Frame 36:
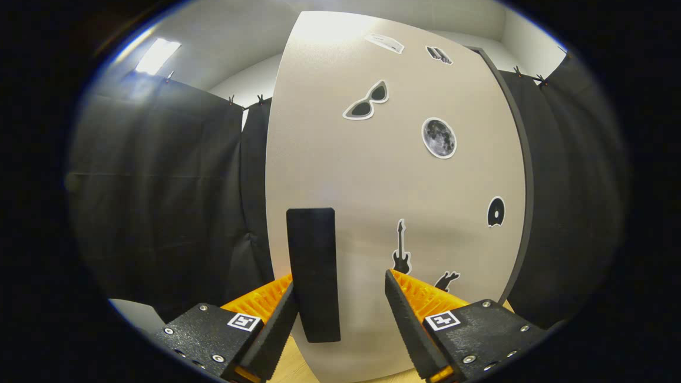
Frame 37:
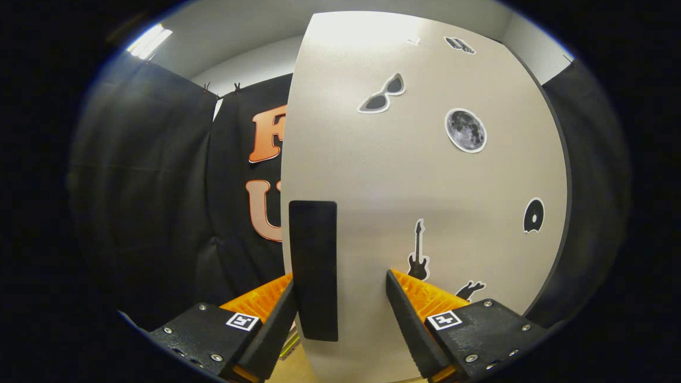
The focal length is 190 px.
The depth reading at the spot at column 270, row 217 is 0.821 m.
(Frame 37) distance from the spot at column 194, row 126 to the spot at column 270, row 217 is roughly 0.761 m
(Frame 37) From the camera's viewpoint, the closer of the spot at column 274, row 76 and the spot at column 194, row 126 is the spot at column 194, row 126.
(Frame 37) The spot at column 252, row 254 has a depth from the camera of 0.848 m.
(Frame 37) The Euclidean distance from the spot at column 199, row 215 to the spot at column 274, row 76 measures 1.013 m.
